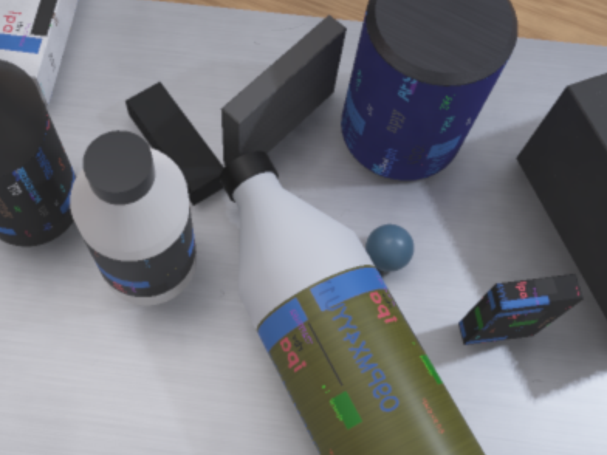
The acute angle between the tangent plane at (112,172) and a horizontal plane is 0°.
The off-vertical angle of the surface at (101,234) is 31°.
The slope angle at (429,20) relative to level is 0°.
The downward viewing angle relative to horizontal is 67°.
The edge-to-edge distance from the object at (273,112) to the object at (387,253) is 0.08 meters.
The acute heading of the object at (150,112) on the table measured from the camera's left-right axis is 54°.
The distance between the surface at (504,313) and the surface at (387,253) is 0.07 meters.
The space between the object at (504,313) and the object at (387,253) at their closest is 0.04 meters.
